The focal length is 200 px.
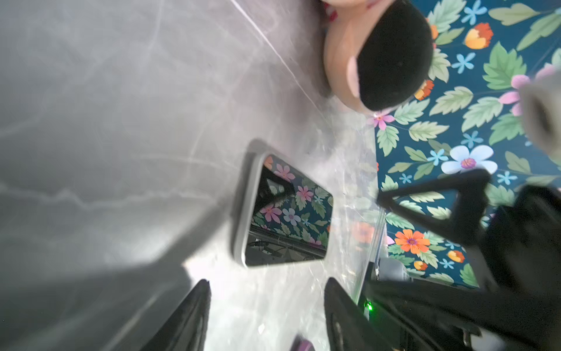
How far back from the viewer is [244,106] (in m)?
0.125

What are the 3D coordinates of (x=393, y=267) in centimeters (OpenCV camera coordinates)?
(30.8, 20.8, 48.4)

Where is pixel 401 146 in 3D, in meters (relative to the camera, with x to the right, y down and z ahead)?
(0.340, -0.076, 0.504)

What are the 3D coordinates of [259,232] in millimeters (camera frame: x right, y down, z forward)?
(-7, 34, 131)

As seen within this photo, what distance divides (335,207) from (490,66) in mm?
403

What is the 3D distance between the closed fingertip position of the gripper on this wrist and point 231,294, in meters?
0.040

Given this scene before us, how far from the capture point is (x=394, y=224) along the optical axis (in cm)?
61.1

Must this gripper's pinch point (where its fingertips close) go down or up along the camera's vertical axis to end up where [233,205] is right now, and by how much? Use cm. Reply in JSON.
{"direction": "up", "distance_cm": 3.5}

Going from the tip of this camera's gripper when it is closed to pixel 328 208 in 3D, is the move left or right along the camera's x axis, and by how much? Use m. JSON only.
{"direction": "right", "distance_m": 0.058}

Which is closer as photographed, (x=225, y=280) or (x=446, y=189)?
(x=225, y=280)

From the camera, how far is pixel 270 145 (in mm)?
147

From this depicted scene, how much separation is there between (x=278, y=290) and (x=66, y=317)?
131 mm

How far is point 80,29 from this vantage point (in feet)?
0.212

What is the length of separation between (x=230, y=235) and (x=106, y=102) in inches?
3.29

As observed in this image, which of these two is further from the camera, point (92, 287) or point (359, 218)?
point (359, 218)

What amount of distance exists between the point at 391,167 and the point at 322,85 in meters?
0.431

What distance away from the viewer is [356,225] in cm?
34.8

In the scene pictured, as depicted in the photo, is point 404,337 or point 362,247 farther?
point 362,247

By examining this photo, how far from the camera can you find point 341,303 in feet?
0.277

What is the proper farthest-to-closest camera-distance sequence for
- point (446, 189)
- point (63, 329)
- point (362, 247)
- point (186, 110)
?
point (362, 247) → point (446, 189) → point (186, 110) → point (63, 329)

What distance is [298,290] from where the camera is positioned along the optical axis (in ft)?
0.620

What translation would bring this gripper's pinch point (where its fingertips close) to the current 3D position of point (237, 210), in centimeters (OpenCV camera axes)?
(-2.0, -3.2, 2.9)

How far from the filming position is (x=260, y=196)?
0.131 metres

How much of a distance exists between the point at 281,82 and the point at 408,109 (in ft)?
1.465

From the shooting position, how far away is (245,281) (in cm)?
13.1

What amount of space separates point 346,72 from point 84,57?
0.179 meters

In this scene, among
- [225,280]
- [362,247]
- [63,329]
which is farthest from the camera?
[362,247]
